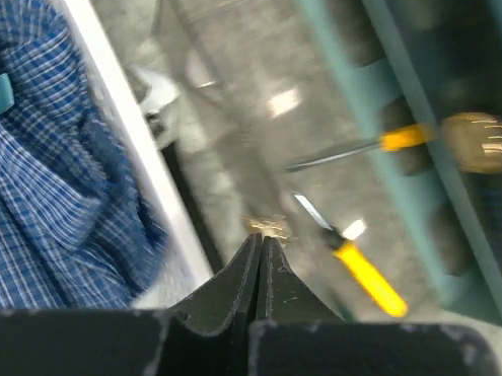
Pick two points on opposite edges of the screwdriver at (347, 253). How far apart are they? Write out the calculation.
Real span ≈ 13.7 cm
Opposite edges: (295, 193), (402, 316)
Span in pixels = √((402 - 295)² + (316 - 193)²) = 163 px
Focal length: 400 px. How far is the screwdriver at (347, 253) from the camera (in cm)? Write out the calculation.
Depth = focal length · real span / span in pixels = 400 · 13.7 / 163 = 33.6 cm
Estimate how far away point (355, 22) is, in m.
0.345
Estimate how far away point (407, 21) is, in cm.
26.4
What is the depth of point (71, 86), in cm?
21.0
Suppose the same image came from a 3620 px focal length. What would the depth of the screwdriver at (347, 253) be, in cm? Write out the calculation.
Depth = focal length · real span / span in pixels = 3620 · 13.7 / 163 = 304.3 cm
